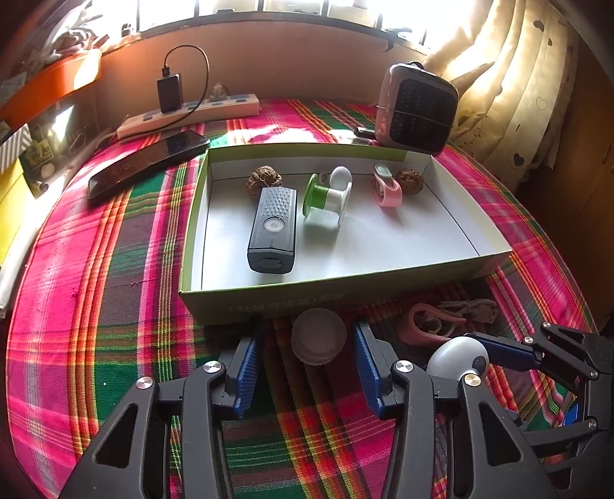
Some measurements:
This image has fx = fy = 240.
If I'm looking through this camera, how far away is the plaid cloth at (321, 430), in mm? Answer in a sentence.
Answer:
The plaid cloth at (321, 430) appears at a camera distance of 97 millimeters.
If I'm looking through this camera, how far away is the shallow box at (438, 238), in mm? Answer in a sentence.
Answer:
The shallow box at (438, 238) appears at a camera distance of 191 millimeters.
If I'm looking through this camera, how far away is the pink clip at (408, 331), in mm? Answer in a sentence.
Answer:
The pink clip at (408, 331) appears at a camera distance of 122 millimeters.
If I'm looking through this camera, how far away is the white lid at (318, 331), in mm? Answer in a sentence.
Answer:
The white lid at (318, 331) appears at a camera distance of 112 millimeters.
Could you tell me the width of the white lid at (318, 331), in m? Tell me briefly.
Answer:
The width of the white lid at (318, 331) is 0.027 meters.
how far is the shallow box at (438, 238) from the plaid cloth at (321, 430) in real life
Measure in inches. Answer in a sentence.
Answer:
A straight line from the plaid cloth at (321, 430) to the shallow box at (438, 238) would be 7.1 inches long.
